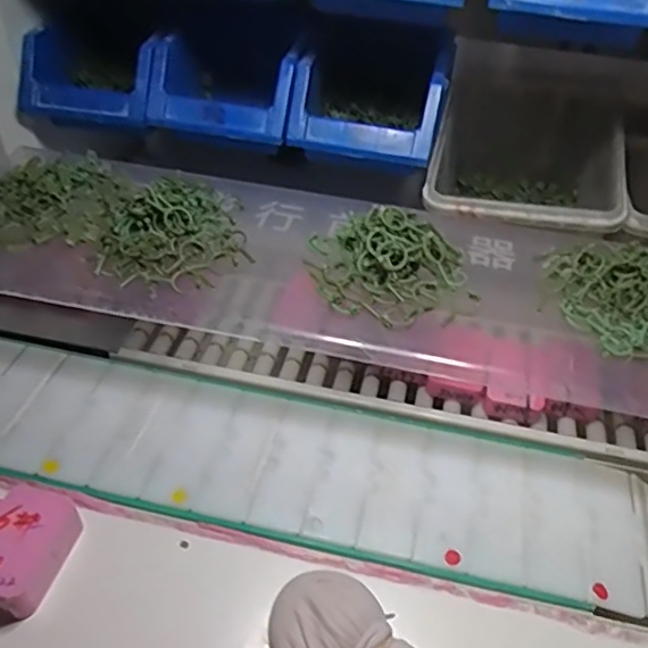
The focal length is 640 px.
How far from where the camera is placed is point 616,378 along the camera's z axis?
52.8 cm

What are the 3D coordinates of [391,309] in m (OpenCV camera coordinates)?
(0.048, -0.010, 0.447)

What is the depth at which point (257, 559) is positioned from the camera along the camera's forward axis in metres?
0.418

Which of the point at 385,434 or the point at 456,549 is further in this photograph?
the point at 385,434

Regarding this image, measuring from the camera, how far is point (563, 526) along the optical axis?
1.420ft

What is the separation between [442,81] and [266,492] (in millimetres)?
360

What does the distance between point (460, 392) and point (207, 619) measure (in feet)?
0.845

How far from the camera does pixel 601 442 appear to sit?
502 mm

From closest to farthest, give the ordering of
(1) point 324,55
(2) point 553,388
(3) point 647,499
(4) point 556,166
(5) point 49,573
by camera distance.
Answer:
(5) point 49,573 < (3) point 647,499 < (2) point 553,388 < (1) point 324,55 < (4) point 556,166

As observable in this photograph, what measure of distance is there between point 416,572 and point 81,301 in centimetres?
30.2

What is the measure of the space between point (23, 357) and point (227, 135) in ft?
0.840

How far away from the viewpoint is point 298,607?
0.349 meters

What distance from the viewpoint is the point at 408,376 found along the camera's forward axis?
537 millimetres

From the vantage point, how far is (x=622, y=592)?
15.83 inches

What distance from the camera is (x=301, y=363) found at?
0.551 m

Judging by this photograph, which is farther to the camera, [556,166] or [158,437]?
[556,166]

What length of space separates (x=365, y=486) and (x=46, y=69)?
49.0 cm

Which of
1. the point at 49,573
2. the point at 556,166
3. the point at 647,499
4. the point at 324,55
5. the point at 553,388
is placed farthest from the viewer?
the point at 556,166

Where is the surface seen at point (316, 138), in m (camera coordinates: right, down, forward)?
(-0.006, -0.157, 0.546)

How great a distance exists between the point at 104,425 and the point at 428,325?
10.05 inches

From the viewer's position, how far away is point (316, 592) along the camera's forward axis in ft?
1.153

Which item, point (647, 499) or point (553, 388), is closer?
point (647, 499)

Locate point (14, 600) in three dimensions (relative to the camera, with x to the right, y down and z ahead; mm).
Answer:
(-183, 164, 374)
